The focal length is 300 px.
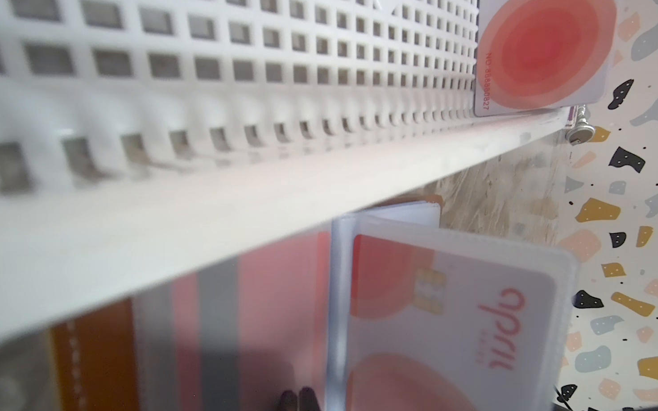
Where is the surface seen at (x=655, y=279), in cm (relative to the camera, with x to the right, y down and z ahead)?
(52.4, 11.6, 53.8)

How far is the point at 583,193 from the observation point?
0.592 meters

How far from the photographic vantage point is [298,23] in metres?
0.087

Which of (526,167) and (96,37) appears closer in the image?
(96,37)

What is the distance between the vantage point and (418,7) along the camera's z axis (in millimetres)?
133

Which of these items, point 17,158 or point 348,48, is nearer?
point 17,158

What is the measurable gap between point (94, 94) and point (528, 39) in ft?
0.659

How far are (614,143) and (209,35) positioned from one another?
712mm

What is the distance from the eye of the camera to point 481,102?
190mm

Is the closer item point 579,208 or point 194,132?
point 194,132

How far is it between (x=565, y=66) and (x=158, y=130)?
0.198 metres

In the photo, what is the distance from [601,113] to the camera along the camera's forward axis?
22.93 inches

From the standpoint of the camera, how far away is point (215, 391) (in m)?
0.069

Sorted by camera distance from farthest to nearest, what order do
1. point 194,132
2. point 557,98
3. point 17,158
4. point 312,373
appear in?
point 557,98 → point 312,373 → point 194,132 → point 17,158

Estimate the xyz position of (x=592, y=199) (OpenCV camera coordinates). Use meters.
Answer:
(0.458, -0.006, 0.584)

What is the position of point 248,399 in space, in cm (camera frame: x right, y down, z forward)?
(-2.2, 5.0, 7.6)

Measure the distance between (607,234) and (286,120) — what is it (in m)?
0.693

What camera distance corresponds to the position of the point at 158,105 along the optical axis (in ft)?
0.203

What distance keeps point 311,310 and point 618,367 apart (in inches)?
28.64

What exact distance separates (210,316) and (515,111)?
0.189 meters

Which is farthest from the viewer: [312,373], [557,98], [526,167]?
[526,167]

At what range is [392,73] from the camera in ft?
0.415

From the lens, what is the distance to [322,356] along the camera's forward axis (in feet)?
0.324
